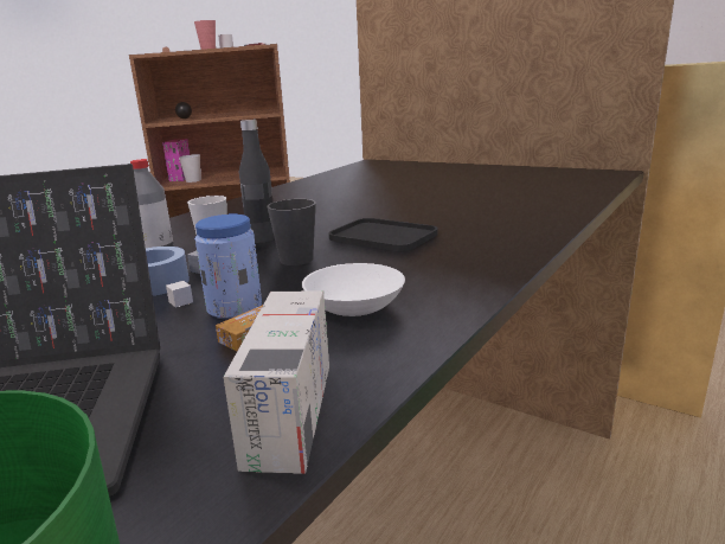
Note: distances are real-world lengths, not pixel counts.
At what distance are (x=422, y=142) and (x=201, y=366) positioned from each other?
137.7 centimetres

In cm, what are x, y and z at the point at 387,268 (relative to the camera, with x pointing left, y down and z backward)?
(-3.5, -0.5, -78.9)

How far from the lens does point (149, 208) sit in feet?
3.13

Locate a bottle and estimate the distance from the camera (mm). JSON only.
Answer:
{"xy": [255, 184], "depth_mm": 1031}

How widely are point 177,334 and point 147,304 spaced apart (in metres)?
0.09

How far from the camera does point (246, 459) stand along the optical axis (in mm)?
444

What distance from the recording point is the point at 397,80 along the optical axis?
1.81m

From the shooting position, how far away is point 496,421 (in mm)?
1897

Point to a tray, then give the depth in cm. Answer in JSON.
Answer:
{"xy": [384, 234], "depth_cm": 107.3}

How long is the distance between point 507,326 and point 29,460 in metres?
1.66

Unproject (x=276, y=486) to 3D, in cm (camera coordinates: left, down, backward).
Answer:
(6.9, 17.3, -43.3)

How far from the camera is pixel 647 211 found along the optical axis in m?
1.78

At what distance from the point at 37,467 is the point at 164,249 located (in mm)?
554

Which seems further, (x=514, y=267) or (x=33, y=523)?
(x=514, y=267)

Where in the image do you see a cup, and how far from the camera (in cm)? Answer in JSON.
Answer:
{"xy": [294, 230], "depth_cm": 90.4}

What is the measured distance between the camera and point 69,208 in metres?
0.59

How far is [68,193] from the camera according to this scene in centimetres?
59.3

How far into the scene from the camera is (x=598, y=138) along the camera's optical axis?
1.54 meters
